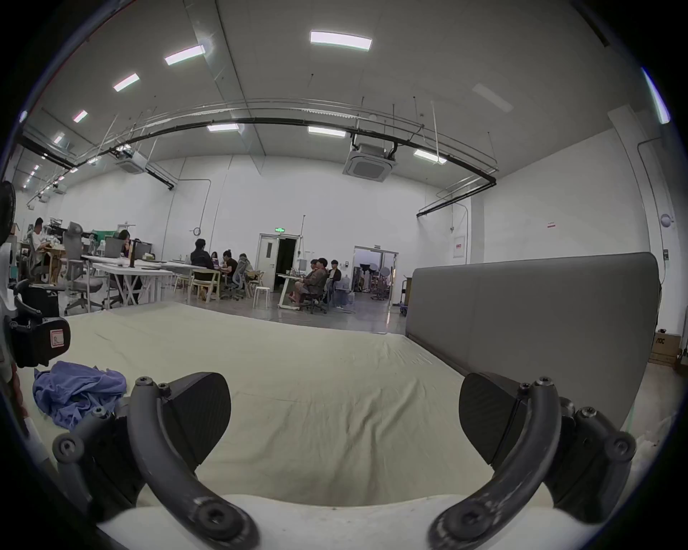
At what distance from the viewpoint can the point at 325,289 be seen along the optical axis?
4.92 m

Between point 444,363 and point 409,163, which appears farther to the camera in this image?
point 409,163

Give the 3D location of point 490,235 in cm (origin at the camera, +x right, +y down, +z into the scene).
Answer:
(572.4, -155.4, 656.5)

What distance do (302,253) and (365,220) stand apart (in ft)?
8.73

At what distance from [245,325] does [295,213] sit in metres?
6.57

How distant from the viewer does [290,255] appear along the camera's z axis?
7175 millimetres

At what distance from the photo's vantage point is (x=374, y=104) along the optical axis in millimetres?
3952

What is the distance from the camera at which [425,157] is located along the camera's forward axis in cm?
571.2

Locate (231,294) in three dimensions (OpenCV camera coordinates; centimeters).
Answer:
(-281.5, 47.8, 458.7)

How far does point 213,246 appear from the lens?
21.617 feet

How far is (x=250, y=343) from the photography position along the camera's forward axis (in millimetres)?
885

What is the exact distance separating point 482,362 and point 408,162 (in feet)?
25.00

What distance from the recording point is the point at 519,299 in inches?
20.90

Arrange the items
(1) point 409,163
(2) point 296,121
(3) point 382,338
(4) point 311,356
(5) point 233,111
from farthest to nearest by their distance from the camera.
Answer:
(1) point 409,163, (5) point 233,111, (2) point 296,121, (3) point 382,338, (4) point 311,356

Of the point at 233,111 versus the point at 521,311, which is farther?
the point at 233,111

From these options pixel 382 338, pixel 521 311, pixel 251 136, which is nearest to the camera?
pixel 521 311

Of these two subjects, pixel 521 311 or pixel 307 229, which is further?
pixel 307 229

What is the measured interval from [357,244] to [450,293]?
660.6 cm

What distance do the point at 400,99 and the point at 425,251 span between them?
5727mm

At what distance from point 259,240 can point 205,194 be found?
10.258 ft

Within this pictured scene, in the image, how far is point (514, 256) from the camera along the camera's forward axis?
5.28 metres

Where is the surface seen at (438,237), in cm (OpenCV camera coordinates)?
(399.9, -159.6, 790.7)

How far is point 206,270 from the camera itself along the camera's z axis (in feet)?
10.88
